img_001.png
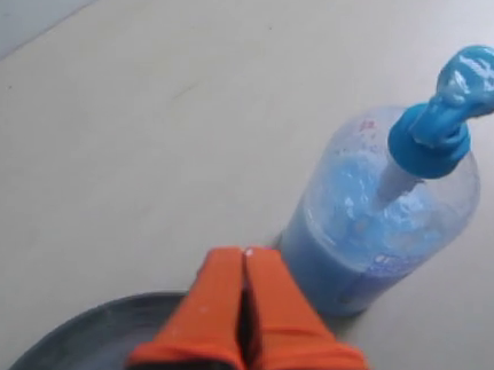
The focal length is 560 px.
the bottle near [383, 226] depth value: 27.8 centimeters
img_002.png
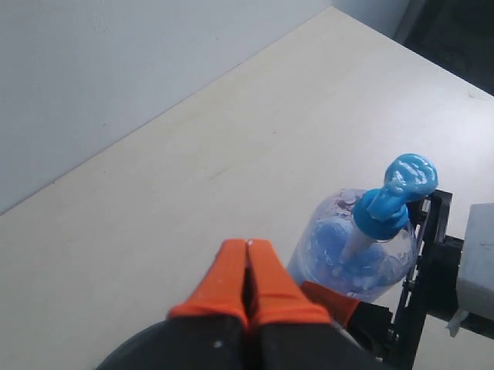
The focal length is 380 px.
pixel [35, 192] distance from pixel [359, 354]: 51.1 centimeters
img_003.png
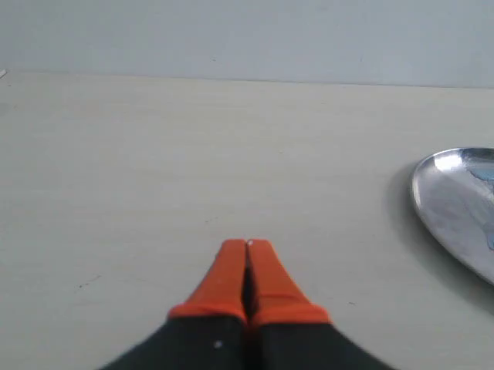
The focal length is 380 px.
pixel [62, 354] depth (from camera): 24.9 centimeters
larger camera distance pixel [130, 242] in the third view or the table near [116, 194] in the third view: the table near [116, 194] in the third view
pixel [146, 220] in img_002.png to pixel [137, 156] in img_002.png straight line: 10.1 centimeters
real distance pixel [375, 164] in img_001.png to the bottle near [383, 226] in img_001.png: 3.3 centimeters
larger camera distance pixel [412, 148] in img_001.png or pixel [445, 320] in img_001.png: pixel [445, 320] in img_001.png
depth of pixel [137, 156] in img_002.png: 52.7 centimeters
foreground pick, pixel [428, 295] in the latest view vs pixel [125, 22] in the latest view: pixel [428, 295] in the latest view
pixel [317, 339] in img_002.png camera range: 6.8 centimeters
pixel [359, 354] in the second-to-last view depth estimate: 6.4 centimeters
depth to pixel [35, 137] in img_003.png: 44.7 centimeters
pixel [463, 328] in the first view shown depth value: 44.4 centimeters
